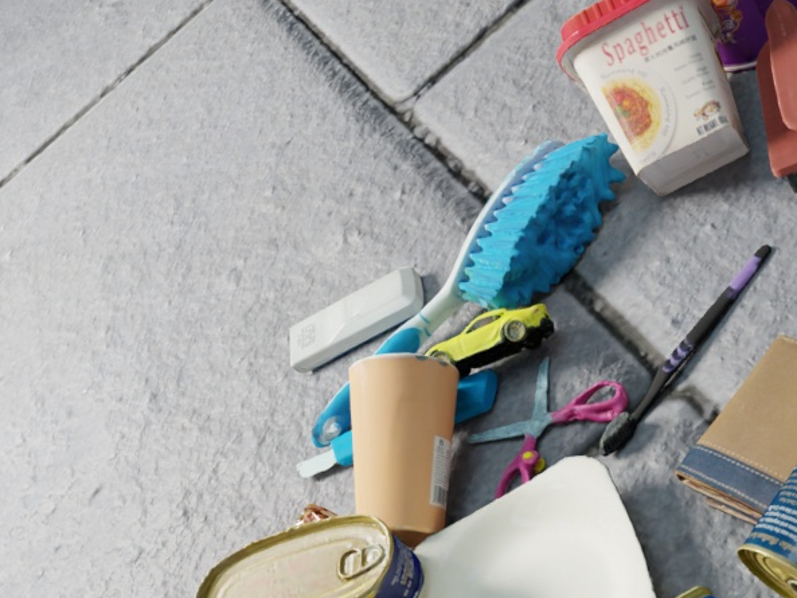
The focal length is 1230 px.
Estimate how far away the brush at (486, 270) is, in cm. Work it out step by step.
Opposite edges: (568, 143), (328, 444)
Actual size parallel to the image plane ~ 29.7 cm
Size in the image = sqrt((568 - 328)**2 + (444 - 143)**2) = 385 px
Depth = focal length * actual size / size in the image = 1230 * 29.7 / 385 = 94.9 cm
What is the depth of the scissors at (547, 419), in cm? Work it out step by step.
Opposite edges: (495, 491), (628, 394)
Actual size parallel to the image plane ~ 11.5 cm
Size in the image = sqrt((628 - 495)**2 + (491 - 394)**2) = 165 px
Depth = focal length * actual size / size in the image = 1230 * 11.5 / 165 = 85.7 cm
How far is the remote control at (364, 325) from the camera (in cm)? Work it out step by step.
Opposite edges: (288, 356), (422, 284)
Actual size parallel to the image plane ~ 12.6 cm
Size in the image = sqrt((422 - 288)**2 + (356 - 284)**2) = 152 px
Depth = focal length * actual size / size in the image = 1230 * 12.6 / 152 = 102.0 cm
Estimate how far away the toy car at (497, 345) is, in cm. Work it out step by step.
Opposite edges: (426, 356), (546, 307)
Actual size parallel to the image plane ~ 9.5 cm
Size in the image = sqrt((546 - 426)**2 + (356 - 307)**2) = 130 px
Depth = focal length * actual size / size in the image = 1230 * 9.5 / 130 = 89.9 cm
